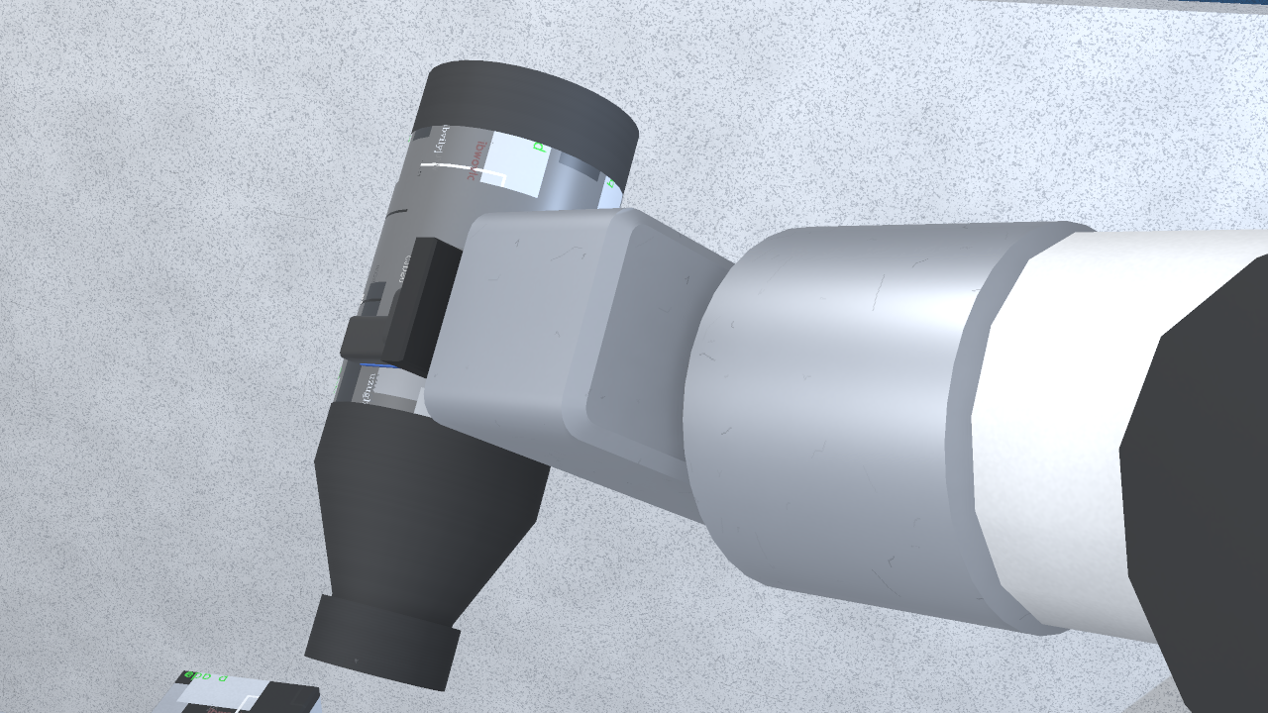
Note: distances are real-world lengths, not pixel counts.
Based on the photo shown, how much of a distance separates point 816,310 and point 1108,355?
4.9cm

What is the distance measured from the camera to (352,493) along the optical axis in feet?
1.08

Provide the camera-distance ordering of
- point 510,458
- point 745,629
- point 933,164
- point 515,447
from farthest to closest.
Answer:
point 745,629 > point 933,164 > point 510,458 > point 515,447

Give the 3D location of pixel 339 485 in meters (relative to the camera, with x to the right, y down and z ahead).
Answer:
(-0.060, 0.026, 0.331)

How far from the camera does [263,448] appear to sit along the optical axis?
100.9 cm

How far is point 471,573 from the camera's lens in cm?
33.4

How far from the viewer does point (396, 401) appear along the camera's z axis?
12.89 inches

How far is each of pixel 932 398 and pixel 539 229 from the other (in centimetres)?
7.4

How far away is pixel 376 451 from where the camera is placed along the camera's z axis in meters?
0.33

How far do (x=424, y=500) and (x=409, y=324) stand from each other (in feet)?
0.20

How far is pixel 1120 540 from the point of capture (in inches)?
8.35

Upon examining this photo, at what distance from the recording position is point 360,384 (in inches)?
13.12

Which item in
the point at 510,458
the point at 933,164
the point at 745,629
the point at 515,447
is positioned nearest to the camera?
the point at 515,447

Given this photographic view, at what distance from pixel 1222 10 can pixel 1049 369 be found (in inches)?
22.82

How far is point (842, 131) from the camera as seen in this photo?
80.9cm

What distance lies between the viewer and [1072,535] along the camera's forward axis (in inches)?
8.55

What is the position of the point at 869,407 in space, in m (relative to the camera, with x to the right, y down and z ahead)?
(0.034, 0.007, 0.235)

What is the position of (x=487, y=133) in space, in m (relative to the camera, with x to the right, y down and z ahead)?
(-0.030, -0.046, 0.338)

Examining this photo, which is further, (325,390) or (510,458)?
(325,390)

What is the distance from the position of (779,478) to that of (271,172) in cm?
72.2

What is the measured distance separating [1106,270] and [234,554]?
0.90m

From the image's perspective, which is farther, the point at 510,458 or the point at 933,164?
the point at 933,164
